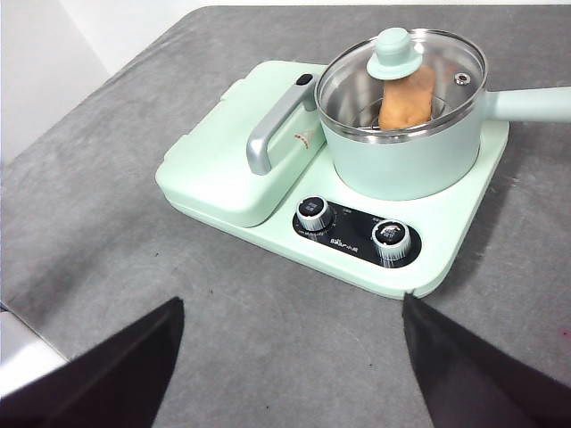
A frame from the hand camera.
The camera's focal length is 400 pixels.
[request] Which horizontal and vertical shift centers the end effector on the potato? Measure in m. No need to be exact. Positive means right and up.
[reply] 0.11, 0.03
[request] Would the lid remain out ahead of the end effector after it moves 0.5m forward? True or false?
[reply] False.
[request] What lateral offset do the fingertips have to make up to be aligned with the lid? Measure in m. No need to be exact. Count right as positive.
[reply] 0.10
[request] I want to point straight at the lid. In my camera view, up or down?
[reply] up
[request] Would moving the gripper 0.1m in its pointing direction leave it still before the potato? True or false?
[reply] True.
